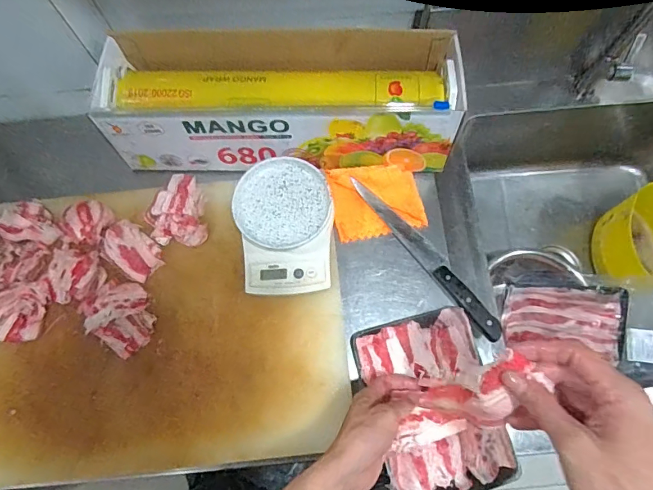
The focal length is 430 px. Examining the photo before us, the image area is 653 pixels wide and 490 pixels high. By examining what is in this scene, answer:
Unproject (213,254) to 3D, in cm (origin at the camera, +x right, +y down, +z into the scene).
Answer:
(-16.4, 1.4, 62.2)

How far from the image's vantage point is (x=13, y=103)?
0.680m

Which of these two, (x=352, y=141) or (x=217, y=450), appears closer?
(x=217, y=450)

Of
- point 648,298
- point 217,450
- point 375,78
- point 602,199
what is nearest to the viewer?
point 217,450

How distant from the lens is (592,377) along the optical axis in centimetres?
29.7

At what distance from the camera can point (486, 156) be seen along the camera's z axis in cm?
102.3

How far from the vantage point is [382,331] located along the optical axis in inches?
22.97

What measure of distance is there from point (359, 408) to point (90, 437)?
35.3 cm

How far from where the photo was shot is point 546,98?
0.823 m

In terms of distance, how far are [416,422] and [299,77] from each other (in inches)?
19.26

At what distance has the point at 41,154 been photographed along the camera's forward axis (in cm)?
74.0

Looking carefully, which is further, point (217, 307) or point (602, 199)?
point (602, 199)

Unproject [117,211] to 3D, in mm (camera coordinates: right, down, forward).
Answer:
(-311, -50, 634)

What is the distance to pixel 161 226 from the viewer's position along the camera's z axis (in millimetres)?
610

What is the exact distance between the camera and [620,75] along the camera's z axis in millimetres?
743

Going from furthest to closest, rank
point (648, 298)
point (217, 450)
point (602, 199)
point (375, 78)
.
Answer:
point (602, 199), point (648, 298), point (375, 78), point (217, 450)

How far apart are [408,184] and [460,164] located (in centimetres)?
15.8

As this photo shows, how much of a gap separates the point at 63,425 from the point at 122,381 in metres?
0.089

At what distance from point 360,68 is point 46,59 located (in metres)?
0.462

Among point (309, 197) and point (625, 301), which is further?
point (625, 301)

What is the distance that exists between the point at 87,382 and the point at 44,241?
0.219 m

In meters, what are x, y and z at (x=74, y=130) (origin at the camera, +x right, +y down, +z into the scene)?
(-0.425, -0.194, 0.720)

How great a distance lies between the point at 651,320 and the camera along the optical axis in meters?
0.752
